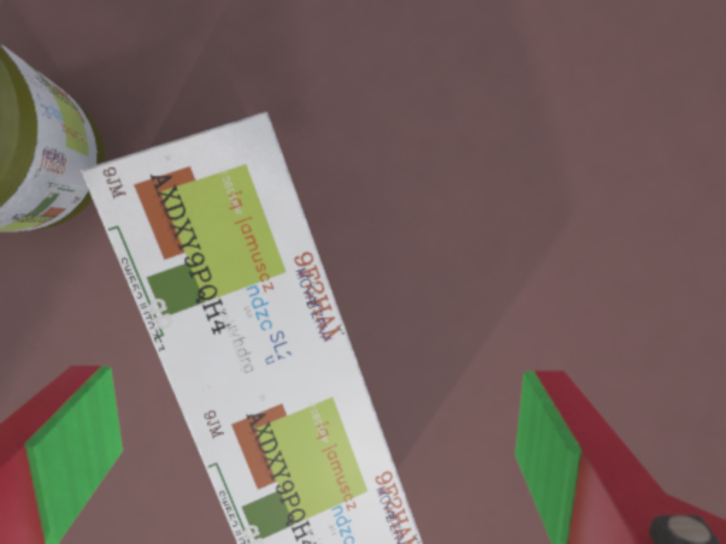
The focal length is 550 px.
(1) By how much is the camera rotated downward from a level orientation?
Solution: 77 deg.
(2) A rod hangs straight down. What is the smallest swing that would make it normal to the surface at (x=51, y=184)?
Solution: 90 deg.
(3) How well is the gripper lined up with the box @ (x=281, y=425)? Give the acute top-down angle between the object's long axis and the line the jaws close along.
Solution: 70 deg.
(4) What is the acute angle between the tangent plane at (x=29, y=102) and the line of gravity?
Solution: 0 deg.
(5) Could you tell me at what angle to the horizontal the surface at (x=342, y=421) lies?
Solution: 0 deg.
